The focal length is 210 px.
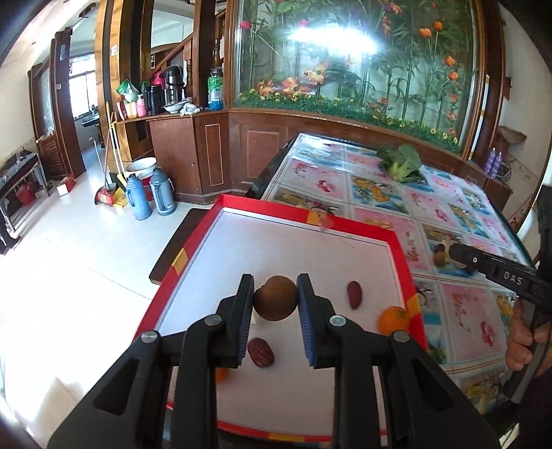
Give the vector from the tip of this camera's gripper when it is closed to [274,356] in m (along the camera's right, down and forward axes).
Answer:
(0.001, 0.071, 0.020)

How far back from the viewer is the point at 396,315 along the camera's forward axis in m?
0.166

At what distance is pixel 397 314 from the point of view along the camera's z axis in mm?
167

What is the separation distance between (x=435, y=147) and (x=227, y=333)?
1615 mm

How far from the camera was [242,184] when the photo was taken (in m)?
1.596

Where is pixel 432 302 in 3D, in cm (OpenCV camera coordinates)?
(20.9, 9.8, 20.8)

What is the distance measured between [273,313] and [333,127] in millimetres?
1308

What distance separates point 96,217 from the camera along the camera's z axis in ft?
4.618

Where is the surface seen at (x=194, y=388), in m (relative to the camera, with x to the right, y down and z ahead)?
(-0.022, 0.044, 0.043)

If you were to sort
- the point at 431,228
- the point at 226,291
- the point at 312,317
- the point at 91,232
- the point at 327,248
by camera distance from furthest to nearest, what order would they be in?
1. the point at 91,232
2. the point at 431,228
3. the point at 327,248
4. the point at 226,291
5. the point at 312,317

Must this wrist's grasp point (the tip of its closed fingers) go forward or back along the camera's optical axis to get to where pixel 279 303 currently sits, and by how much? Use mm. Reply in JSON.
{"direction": "back", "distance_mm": 30}

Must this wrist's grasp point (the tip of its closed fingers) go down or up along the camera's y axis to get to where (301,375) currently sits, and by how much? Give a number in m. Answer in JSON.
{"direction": "down", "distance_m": 0.089}

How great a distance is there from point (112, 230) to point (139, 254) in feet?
1.434

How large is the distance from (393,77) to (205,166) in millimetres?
1444

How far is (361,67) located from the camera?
0.963 meters

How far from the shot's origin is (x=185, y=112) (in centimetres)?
113.4

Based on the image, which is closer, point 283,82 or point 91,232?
point 283,82

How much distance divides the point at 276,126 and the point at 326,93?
40.0 centimetres

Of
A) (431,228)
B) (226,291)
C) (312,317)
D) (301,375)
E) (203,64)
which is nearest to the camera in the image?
(312,317)

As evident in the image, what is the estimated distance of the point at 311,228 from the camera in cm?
28.9

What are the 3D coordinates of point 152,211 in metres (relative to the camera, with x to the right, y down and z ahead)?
(-0.967, -0.129, 1.494)

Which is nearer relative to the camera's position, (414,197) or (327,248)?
(327,248)

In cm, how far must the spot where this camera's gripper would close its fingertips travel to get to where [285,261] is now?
11.3

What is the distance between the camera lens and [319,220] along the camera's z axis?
28.0 cm

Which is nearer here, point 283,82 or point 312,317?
point 312,317

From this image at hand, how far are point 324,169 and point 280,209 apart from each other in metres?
0.244

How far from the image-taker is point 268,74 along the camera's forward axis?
1106 mm
